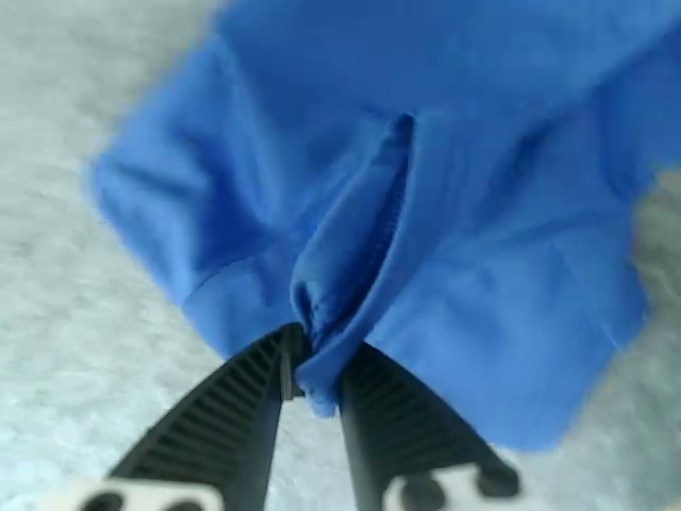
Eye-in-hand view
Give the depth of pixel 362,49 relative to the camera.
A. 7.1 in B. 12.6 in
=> A
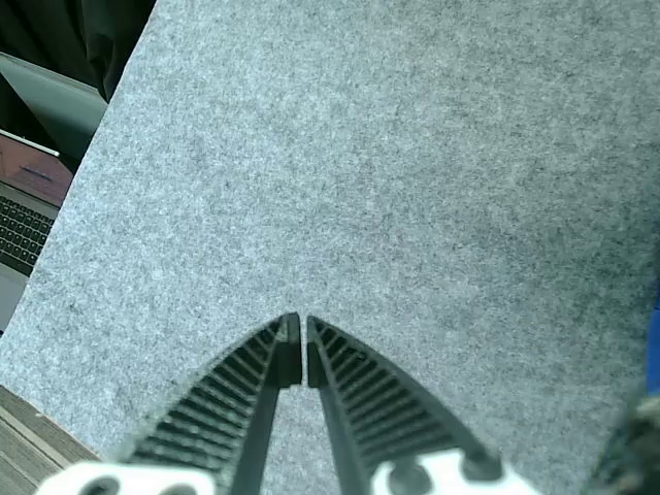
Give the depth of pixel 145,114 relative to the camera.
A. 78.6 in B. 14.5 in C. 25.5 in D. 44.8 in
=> B
